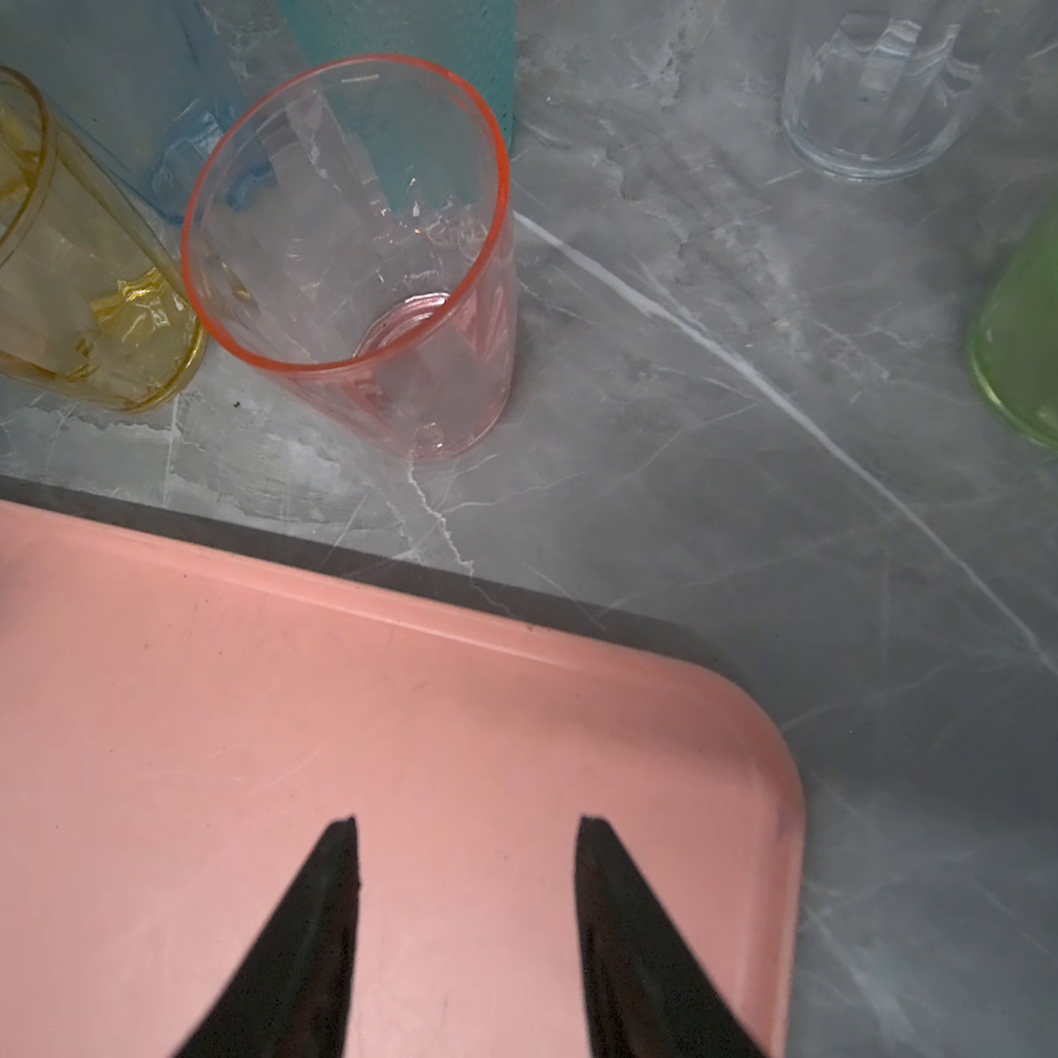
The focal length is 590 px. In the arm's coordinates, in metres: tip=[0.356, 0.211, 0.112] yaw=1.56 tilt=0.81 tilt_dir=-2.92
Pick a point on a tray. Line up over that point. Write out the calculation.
Tray: pixel (7, 879)
Where the gripper would land: (526, 783)
Offset right in the picture ≈ -0.188 m
Offset up in the picture ≈ -0.032 m
Picture right, in the arm's axes = (cos(yaw), sin(yaw)) = (cos(1.56), sin(1.56)) = (0.011, 1.000)
Picture up, in the arm's axes = (-sin(yaw), cos(yaw)) = (-1.000, 0.011)
Move = offset right · picture right + offset up · picture up = -0.188 · (0.011, 1.000) + (-0.032) · (-1.000, 0.011) = (0.030, -0.188) m
Goal = tip + move = (0.356, 0.211) + (0.030, -0.188) = (0.386, 0.023) m
Length of the move = √(0.030² + (-0.188)²) = 0.190 m
Lined up before moving (within 0.02 m)? 0.190 ≥ 0.02, so no
